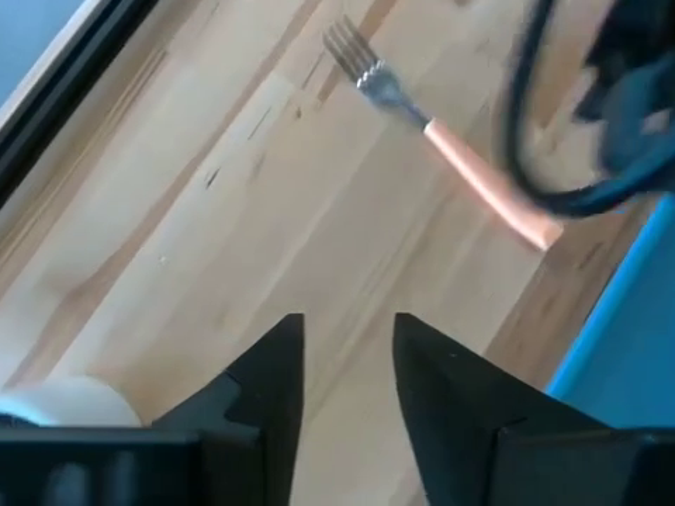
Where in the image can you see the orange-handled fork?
(443, 139)

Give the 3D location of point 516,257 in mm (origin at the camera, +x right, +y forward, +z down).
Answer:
(117, 305, 3)

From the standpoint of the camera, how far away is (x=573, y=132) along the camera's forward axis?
31.7cm

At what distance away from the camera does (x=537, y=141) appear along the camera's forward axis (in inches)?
12.42

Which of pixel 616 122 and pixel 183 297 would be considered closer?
pixel 616 122

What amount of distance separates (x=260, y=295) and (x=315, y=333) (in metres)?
0.043

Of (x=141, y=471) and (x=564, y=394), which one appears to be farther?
(x=564, y=394)

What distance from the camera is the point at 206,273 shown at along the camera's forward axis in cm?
29.6

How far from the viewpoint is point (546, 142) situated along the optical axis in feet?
1.035

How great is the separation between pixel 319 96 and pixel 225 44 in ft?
0.250

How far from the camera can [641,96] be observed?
147mm

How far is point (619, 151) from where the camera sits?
0.493ft

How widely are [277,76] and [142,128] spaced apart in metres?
0.099

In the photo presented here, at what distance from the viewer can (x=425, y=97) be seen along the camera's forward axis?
0.316 meters

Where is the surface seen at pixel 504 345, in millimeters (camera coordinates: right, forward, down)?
(107, 298, 59)

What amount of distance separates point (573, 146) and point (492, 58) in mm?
82

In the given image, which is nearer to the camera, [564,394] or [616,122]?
[616,122]

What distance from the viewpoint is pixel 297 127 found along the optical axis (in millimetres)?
310
